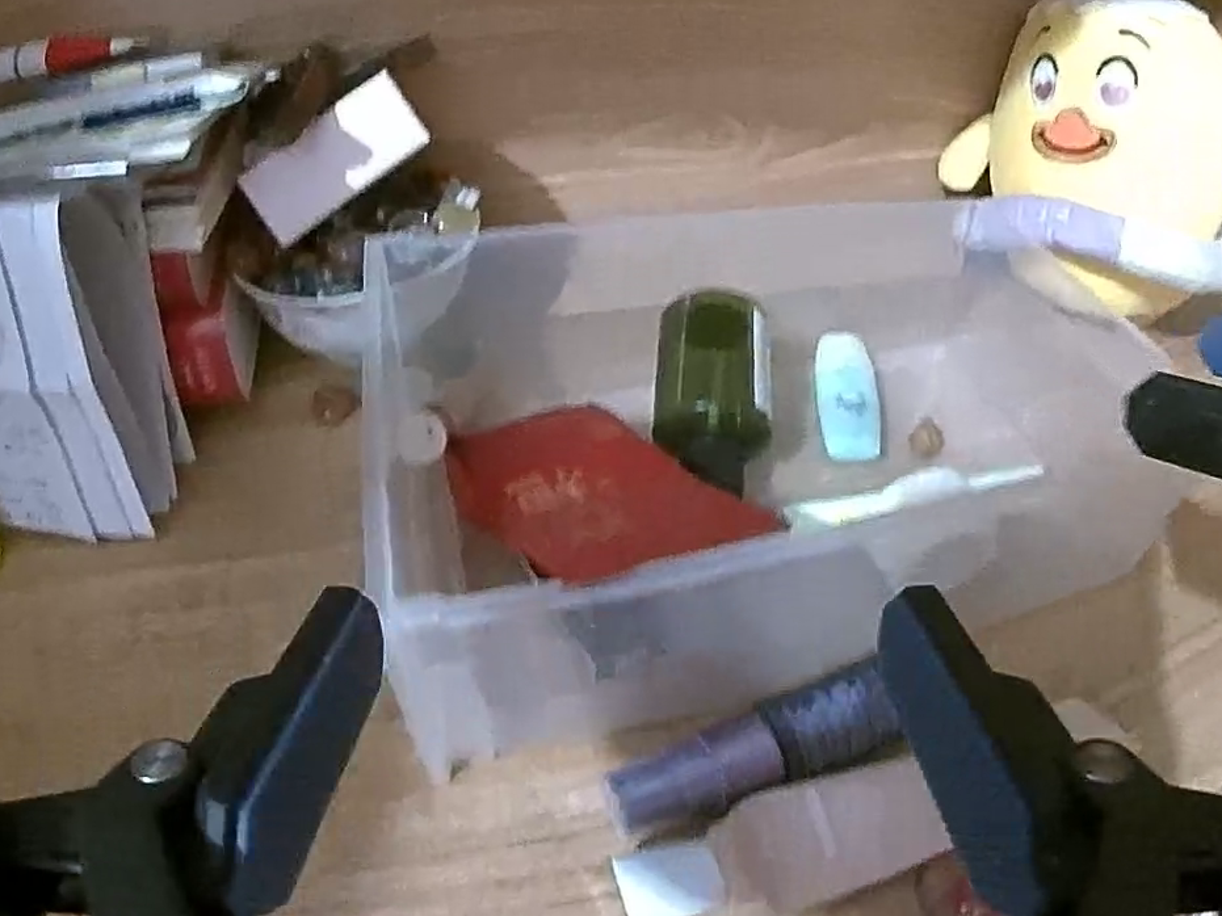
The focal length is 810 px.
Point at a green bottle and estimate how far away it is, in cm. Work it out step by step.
Position in the image: (713, 375)
Endpoints: (654, 393), (771, 393)
Apparent size = 771 - 654 = 117 px
Physical size ≈ 4.0 cm
Distance from the camera = focal length · physical size / apparent size = 810 · 4.0 / 117 = 27.7 cm
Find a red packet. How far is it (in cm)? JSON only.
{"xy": [595, 494], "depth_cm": 21.8}
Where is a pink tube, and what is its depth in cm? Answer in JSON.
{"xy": [818, 841], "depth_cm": 17.1}
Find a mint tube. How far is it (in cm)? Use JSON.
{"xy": [847, 395], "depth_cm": 30.4}
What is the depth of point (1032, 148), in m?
0.36
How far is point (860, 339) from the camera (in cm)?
35.1
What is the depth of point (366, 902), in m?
0.17
